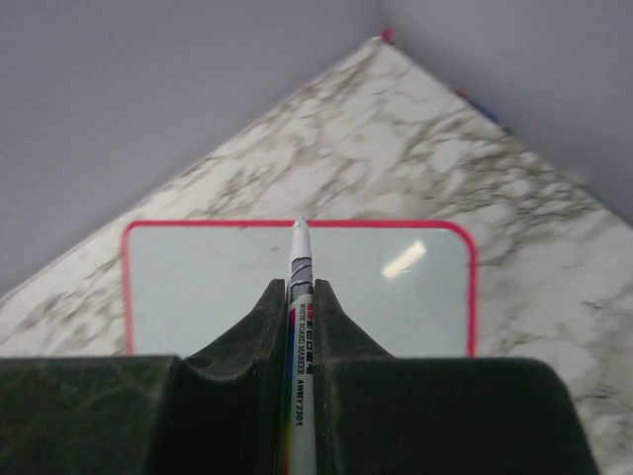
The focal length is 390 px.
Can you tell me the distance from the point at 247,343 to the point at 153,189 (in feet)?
2.13

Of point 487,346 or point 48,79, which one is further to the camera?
point 48,79

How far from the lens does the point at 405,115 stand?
0.56 meters

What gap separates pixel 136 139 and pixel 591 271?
24.35 inches

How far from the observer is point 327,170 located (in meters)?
0.56

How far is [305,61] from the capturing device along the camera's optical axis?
2.084 ft

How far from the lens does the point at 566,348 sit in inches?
14.34

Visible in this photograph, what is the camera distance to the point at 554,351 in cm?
36.6

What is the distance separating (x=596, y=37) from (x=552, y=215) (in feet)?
0.57

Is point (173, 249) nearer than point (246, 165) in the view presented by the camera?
Yes

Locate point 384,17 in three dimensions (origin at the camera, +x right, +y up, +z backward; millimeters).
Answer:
(109, 373, -646)

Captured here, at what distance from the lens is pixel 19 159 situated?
0.53 meters

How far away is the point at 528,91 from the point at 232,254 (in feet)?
1.29

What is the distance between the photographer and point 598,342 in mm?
358

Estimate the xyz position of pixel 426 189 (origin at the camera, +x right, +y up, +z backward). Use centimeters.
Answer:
(13.6, 6.3, -49.1)

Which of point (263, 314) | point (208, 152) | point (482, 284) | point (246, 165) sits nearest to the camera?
point (263, 314)

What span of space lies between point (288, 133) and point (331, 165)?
4.39 inches

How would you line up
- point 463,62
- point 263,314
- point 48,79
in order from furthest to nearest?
point 463,62
point 48,79
point 263,314

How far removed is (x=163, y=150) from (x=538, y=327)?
578 mm

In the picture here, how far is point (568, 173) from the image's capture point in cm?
48.1

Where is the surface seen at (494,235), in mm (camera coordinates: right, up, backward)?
(197, 5, -436)

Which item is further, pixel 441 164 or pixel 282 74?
pixel 282 74

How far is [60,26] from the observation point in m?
0.45
